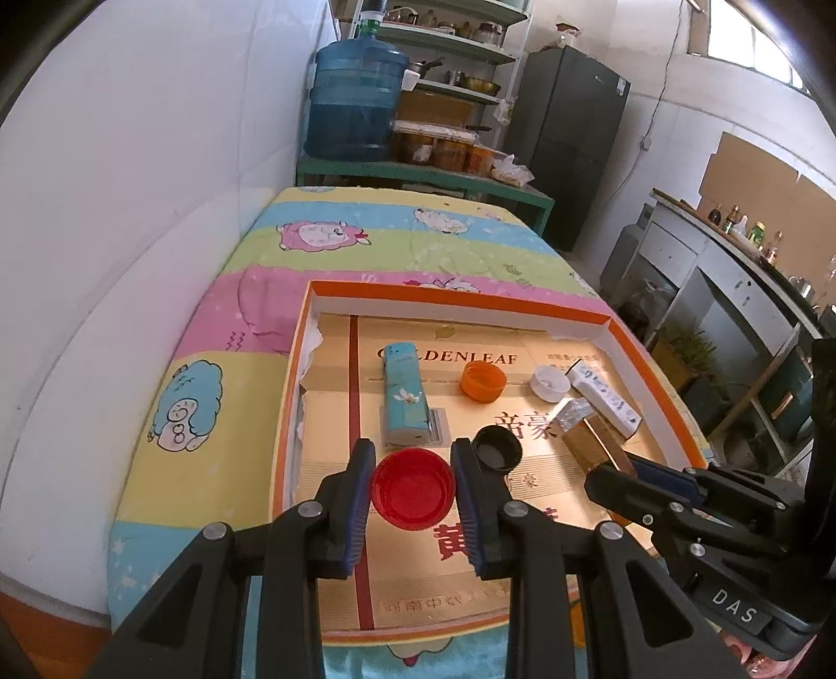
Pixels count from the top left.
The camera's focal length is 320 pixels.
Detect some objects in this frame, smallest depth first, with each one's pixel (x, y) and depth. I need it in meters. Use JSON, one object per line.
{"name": "shallow orange-rimmed box", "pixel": [404, 587], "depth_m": 0.124}
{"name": "orange-brown food container", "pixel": [482, 381], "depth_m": 0.214}
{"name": "white bottle cap", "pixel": [548, 382], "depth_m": 0.222}
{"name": "small white box", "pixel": [581, 376], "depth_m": 0.235}
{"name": "orange-brown food container", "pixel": [414, 149], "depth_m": 0.810}
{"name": "orange-brown food container", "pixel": [447, 154], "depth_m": 0.842}
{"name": "orange-brown food container", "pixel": [479, 161], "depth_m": 0.868}
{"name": "green metal shelf", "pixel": [458, 92], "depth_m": 1.389}

